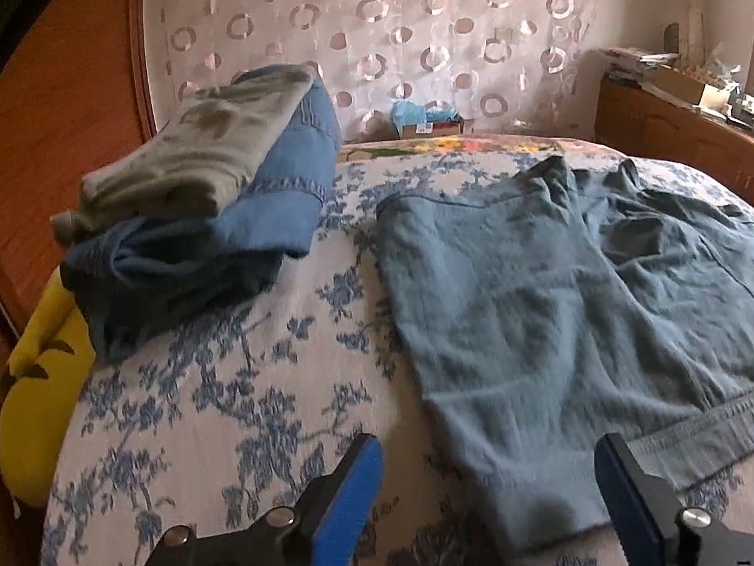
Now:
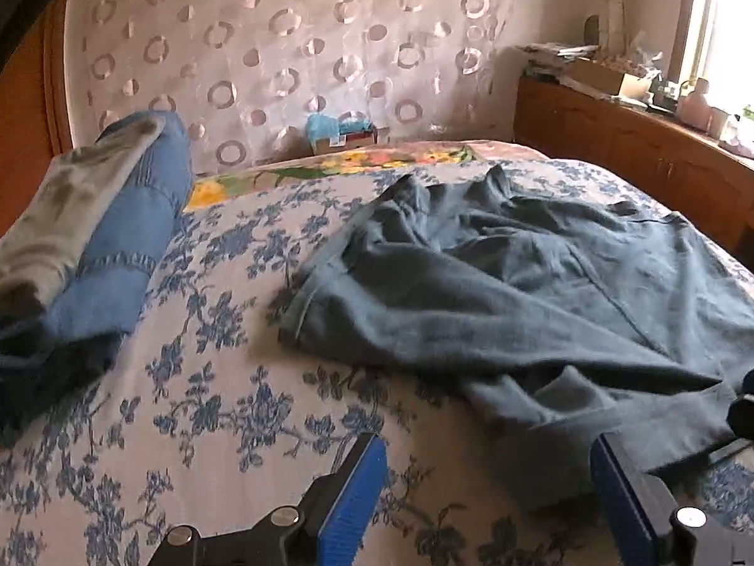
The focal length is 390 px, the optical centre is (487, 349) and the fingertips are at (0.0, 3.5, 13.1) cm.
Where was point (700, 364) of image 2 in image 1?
out of view
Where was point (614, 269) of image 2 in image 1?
[735, 257]
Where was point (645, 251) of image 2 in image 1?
out of view
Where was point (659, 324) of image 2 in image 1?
out of view
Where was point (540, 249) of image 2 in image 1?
[684, 232]
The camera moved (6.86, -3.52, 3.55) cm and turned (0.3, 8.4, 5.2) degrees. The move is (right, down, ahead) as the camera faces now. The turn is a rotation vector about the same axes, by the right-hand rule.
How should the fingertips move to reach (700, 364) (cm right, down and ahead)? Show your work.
In image 1: out of view, so can't triangulate
Depth ≈ 20.4 cm
Right of the camera ≈ 12.4 cm
Down from the camera ≈ 0.9 cm
Offset = (right, down, depth) - fingertips = (12.4, 0.9, 20.4) - (0.0, 3.5, 13.1) = (12.4, -2.6, 7.3) cm
Between the fingers? no
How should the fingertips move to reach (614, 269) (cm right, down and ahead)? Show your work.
In image 1: (735, 257)
Lens distortion: too large to triangulate
Depth ≈ 26.5 cm
Right of the camera ≈ 9.1 cm
Down from the camera ≈ -5.7 cm
Offset = (right, down, depth) - fingertips = (9.1, -5.7, 26.5) - (0.0, 3.5, 13.1) = (9.1, -9.2, 13.4) cm
Between the fingers? no
